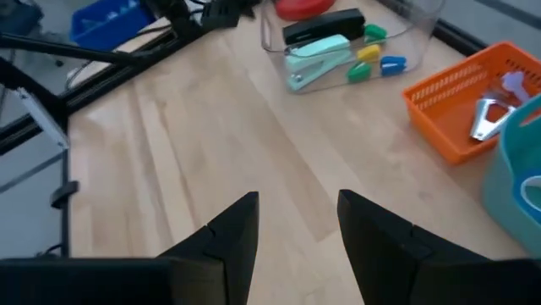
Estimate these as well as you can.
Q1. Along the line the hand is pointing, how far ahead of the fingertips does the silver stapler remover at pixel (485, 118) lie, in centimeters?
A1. I'd say 25.1 centimeters.

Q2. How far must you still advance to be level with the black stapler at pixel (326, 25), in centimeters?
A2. Looks like 43.0 centimeters.

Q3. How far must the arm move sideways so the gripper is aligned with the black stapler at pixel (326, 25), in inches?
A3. Maybe 3.3 inches right.

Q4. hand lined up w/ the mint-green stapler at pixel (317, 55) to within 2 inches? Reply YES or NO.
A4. NO

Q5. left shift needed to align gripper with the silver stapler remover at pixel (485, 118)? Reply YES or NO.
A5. NO

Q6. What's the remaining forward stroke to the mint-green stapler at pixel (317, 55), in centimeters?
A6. That'd be 38.6 centimeters.

